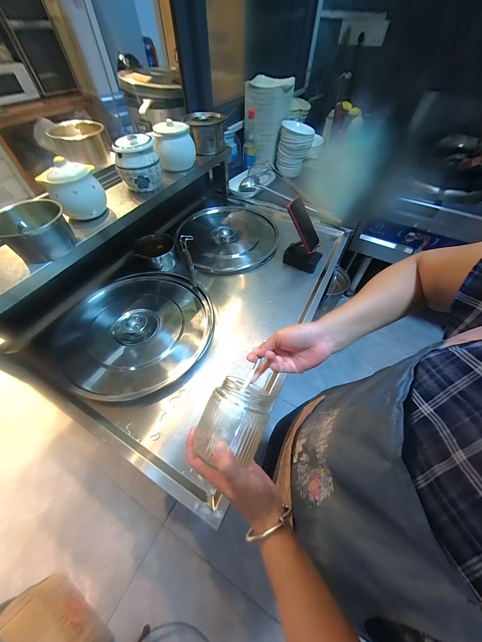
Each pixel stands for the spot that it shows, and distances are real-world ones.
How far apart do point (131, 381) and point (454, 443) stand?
1.754 feet

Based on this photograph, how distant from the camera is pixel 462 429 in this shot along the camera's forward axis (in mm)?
150

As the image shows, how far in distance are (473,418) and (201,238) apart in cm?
80.5

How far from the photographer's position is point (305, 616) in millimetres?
202

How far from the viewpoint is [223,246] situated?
81.3 cm

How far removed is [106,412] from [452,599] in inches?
21.37

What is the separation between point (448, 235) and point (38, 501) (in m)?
2.191

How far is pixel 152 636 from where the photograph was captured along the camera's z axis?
76.9cm

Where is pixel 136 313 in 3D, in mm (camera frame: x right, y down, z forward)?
(-284, -19, 603)

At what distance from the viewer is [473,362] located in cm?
16.1

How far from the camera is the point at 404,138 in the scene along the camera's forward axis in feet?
3.928

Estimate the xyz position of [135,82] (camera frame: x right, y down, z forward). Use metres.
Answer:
(-0.366, -0.829, 0.769)

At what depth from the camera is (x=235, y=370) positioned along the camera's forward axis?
21.46 inches

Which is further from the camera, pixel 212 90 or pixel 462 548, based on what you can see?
pixel 212 90

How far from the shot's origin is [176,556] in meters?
0.889

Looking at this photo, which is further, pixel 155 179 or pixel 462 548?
pixel 155 179

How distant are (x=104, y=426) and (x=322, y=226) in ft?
3.137

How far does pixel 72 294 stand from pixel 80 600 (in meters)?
1.066

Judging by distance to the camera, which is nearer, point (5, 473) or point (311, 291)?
point (311, 291)

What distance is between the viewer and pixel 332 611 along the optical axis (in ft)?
0.667

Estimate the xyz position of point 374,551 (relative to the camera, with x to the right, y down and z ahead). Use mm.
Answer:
(111, 192, 184)

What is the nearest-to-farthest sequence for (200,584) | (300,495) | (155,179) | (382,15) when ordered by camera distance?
(300,495)
(155,179)
(200,584)
(382,15)

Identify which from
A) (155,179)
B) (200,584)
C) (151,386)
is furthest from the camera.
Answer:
(200,584)
